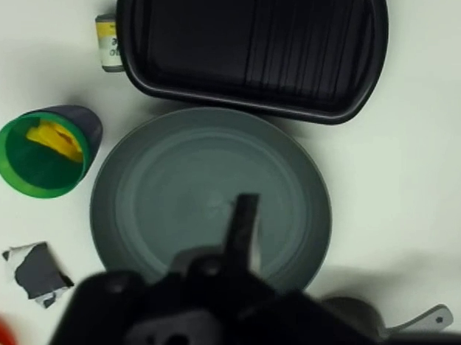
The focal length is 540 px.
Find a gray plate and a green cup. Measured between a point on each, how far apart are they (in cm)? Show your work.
Gray plate: at (202, 171), depth ~ 58.6 cm
Green cup: at (40, 175), depth ~ 50.5 cm
Gap across the image ~ 13.7 cm
Depth gap = 58.6 - 50.5 = 8.1 cm
Distance = sqrt(gap across the image**2 + depth gap**2) = sqrt(13.7**2 + 8.1**2) = 15.9 cm
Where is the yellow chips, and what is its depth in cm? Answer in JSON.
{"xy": [56, 139], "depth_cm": 51.4}
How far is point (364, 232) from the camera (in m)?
0.626
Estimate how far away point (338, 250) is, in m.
0.630
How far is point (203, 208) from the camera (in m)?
0.599
